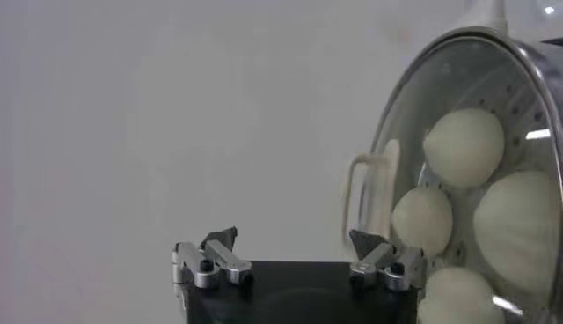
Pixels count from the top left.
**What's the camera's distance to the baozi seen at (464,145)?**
0.276 metres

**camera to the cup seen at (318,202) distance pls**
The camera can't see the cup from here.

